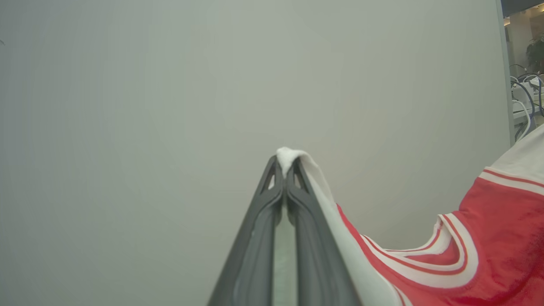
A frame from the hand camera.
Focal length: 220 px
Measured in 3D, the distance from the surface at <334, 28> to the surface at <129, 165> is 430mm.
By my estimate, the surface at <491, 34> is 574mm from the camera.
In camera coordinates, the surface at <129, 165> has a depth of 331mm.
Weighing the surface at <401, 236> against the surface at <56, 37> for camera distance, the nearer is the surface at <56, 37>.
The range from the camera to the surface at <334, 28> is 393mm.
Looking through the camera, the surface at <354, 56> is about 402mm away.
The surface at <66, 93> lies at roughly 308mm from the camera.
Taking depth into account, the surface at <66, 93> and the surface at <56, 37> are 85mm apart.
